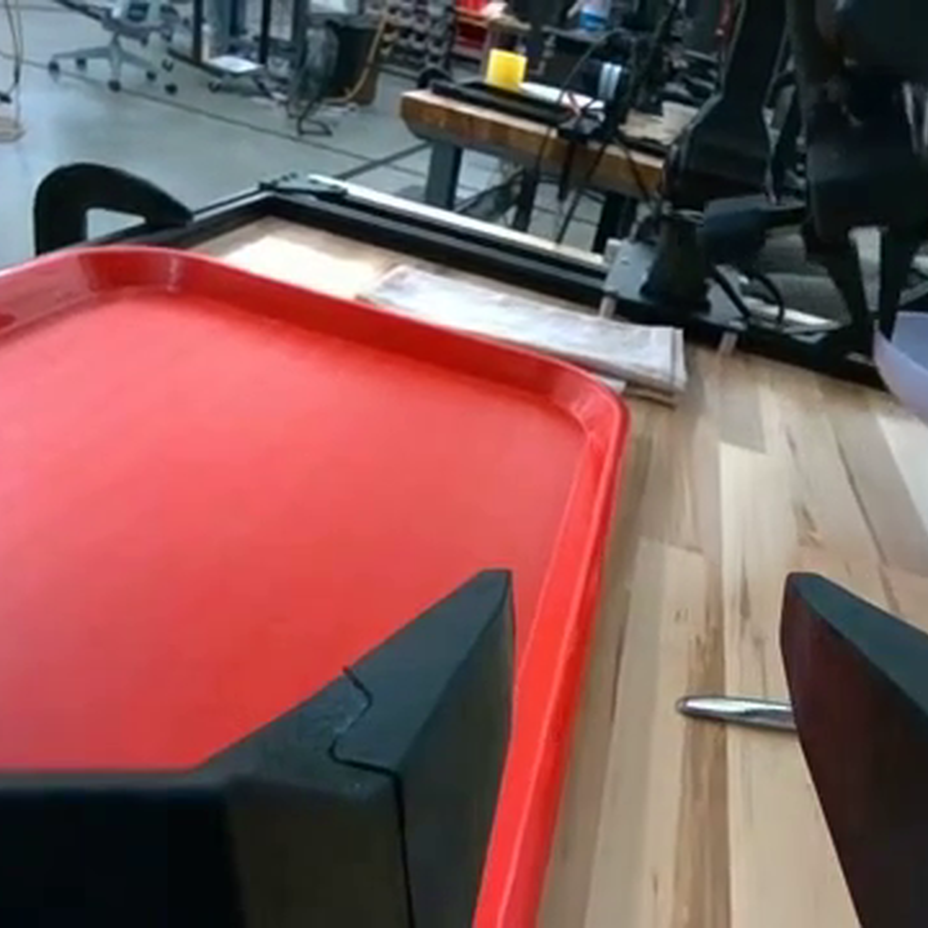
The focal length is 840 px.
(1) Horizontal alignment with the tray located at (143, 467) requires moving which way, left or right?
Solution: left
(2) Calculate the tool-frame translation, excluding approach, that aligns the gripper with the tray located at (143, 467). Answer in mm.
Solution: left by 210 and down by 71
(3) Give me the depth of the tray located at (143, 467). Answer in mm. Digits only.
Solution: 374
